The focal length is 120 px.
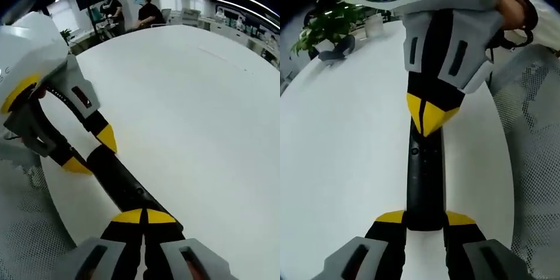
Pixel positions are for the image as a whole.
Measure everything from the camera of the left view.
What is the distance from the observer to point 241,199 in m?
0.111

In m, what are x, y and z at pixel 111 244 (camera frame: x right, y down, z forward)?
(-0.016, 0.055, 0.046)

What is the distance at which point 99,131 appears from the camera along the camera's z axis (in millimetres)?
137

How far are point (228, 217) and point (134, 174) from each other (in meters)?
0.141

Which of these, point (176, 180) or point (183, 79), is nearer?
point (176, 180)

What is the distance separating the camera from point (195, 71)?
24.7 cm

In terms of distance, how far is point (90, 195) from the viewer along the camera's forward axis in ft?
0.490

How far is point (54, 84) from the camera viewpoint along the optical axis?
0.281ft

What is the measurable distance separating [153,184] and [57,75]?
16.0 cm

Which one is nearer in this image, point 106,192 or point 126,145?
point 106,192

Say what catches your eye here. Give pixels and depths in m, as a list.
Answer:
- remote control (121, 183): 0.141 m

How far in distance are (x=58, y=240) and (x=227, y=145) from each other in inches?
12.44

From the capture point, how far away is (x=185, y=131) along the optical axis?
0.568 ft

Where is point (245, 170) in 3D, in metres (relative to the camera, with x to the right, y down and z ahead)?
(0.154, 0.041, 0.127)

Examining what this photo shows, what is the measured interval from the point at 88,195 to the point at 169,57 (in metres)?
0.384

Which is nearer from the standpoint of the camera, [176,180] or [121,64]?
[176,180]

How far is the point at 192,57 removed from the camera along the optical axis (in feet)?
0.931

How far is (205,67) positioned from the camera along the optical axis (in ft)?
0.830
